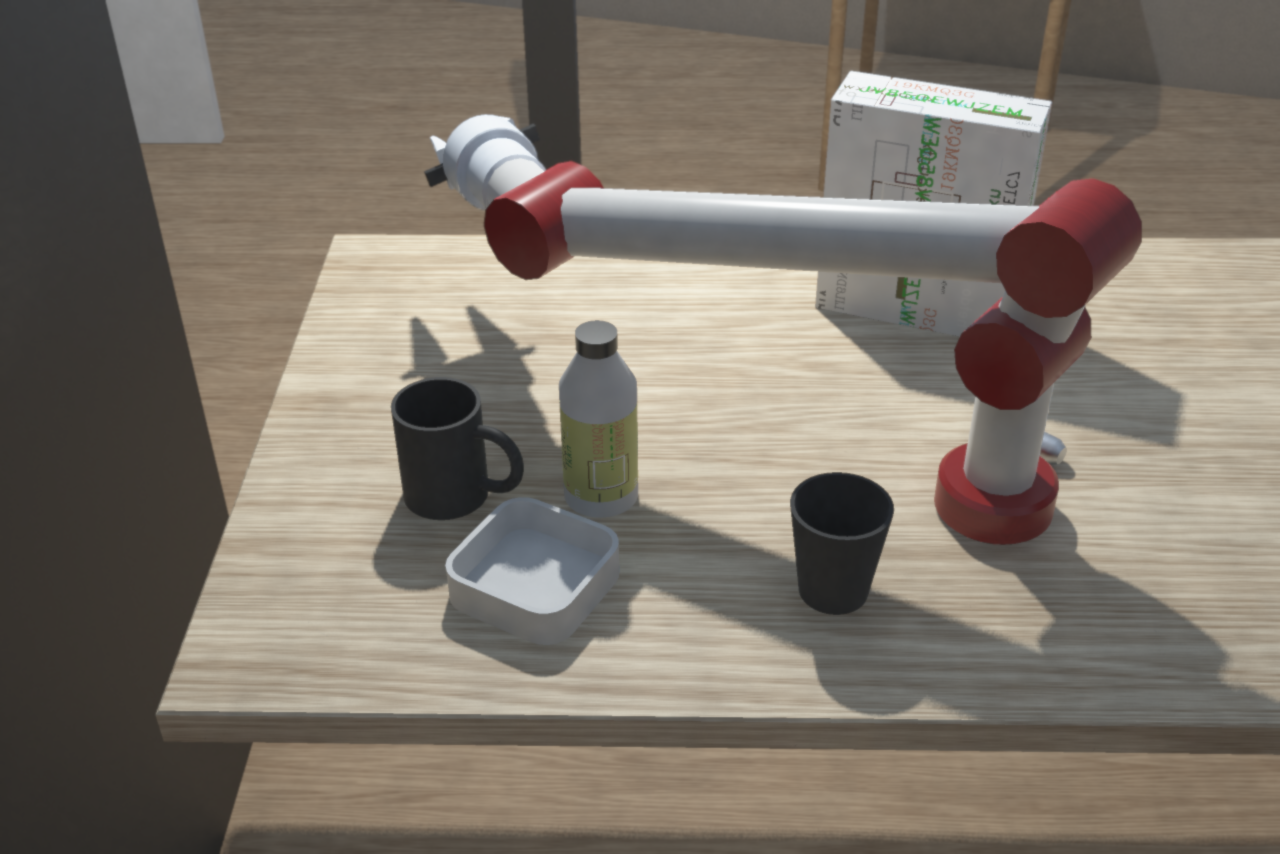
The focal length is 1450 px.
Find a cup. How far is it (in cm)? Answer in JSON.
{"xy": [832, 559], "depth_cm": 95.8}
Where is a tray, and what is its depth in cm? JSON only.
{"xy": [533, 570], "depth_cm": 103.2}
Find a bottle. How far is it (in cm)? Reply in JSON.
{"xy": [599, 425], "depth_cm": 102.8}
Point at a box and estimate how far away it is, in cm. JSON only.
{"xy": [927, 164], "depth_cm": 118.4}
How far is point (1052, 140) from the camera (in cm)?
301.4
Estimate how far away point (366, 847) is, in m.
1.639
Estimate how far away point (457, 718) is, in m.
0.931
